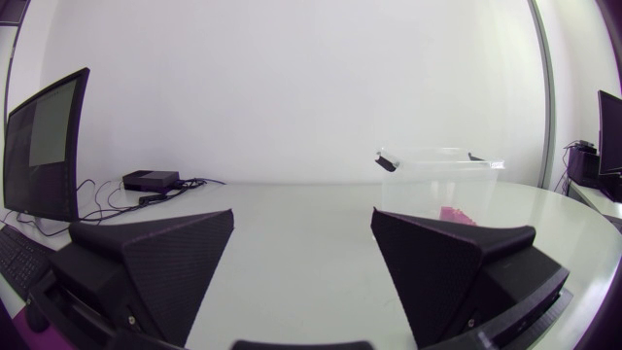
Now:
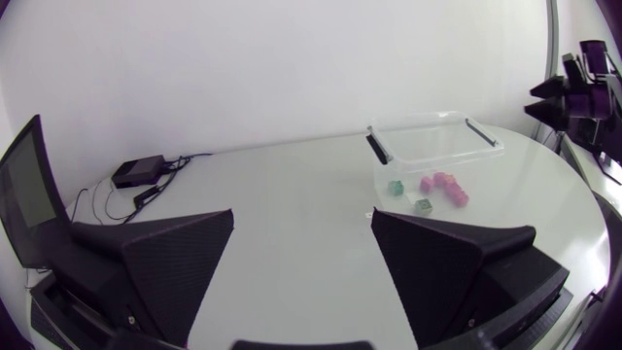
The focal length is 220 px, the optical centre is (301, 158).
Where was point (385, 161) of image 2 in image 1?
[393, 169]
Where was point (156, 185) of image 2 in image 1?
[165, 194]
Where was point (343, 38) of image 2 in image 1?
[361, 91]
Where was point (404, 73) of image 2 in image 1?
[414, 128]
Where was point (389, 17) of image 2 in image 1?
[401, 75]
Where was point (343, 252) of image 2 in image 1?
[346, 263]
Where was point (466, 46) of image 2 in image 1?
[470, 103]
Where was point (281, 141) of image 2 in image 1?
[294, 182]
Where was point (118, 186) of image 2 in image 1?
[126, 187]
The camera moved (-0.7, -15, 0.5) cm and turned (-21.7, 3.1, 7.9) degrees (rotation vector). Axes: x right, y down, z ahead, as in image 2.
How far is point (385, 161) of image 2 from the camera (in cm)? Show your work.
In image 1: (393, 169)
Lens distortion: small
Without the rotation = (393, 169) rotated by (21.7, -3.1, -7.9) degrees = (379, 71)
Shift in y = 71 - 161 = -90 px
Pixels from centre = 71 - 158 = -87 px
Depth = (focal length * move down - pixels from centre * move ahead) / shift = (220 * (-15) - (-87) * 0.5) / (-90) = (-3300 - (-43.5)) / (-90) = -3256.5 / (-90) = 36.2 cm
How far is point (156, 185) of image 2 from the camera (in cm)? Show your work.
In image 1: (165, 194)
Lens distortion: too large to triangulate
Depth by eye: about 64.9 cm
